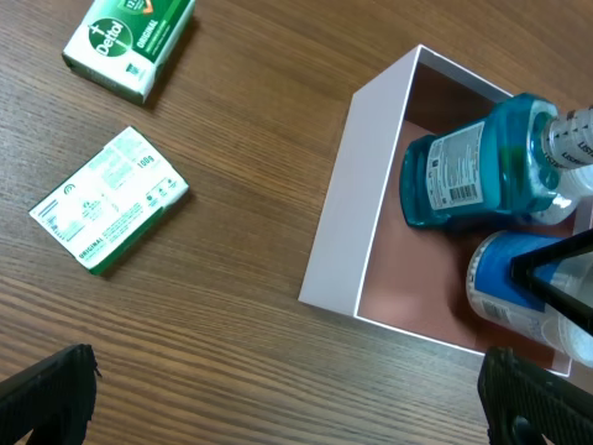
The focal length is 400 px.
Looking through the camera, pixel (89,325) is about 269mm away.
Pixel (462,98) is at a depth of 319mm.
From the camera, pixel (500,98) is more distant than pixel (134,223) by 45mm.
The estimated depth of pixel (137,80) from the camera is 269mm.
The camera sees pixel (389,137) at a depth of 265mm.
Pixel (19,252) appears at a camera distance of 258mm.
